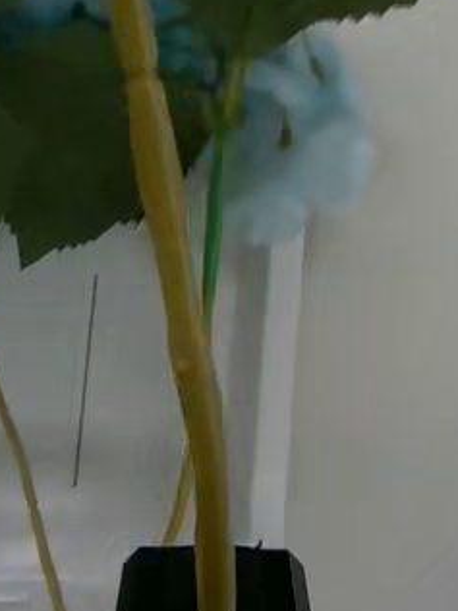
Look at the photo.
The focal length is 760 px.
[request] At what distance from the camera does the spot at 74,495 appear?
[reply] Roughly 0.281 metres
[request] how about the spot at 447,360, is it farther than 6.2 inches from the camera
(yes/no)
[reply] Yes
